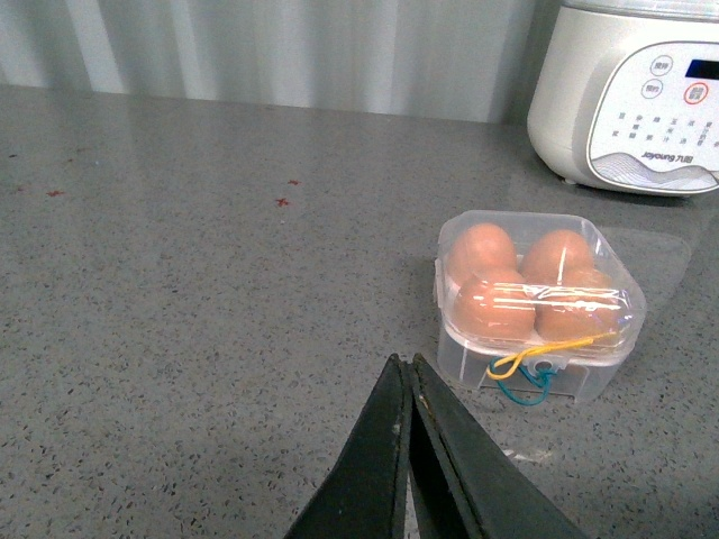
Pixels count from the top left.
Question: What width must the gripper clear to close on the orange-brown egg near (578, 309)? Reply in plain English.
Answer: About 36 millimetres.

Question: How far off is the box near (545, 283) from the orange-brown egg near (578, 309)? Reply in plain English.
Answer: About 19 millimetres.

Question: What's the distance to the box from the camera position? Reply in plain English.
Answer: Approximately 221 millimetres.

